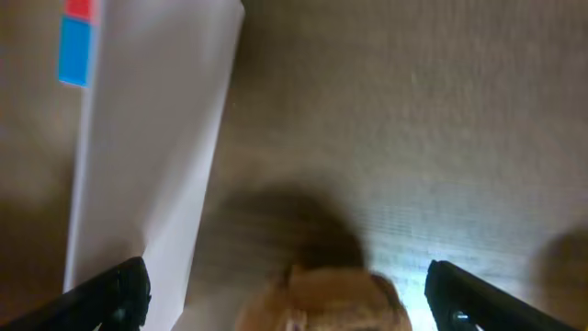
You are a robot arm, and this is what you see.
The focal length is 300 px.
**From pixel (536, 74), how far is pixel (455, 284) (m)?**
0.14 m.

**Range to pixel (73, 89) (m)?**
0.17 m.

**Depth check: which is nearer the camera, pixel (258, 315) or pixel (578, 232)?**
Pixel (258, 315).

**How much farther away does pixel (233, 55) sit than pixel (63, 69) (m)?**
0.05 m.

